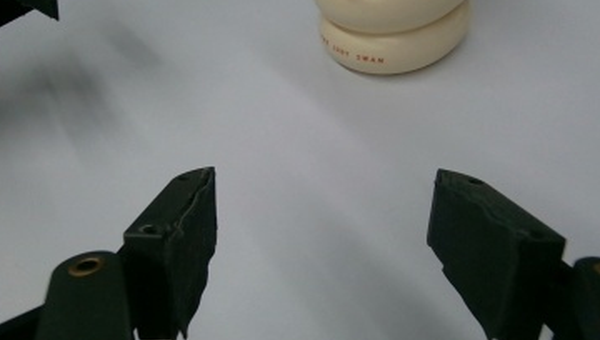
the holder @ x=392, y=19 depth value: 206 millimetres.
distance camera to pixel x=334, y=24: 237 millimetres.
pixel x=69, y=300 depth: 57 millimetres.
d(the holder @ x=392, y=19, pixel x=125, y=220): 203 millimetres.
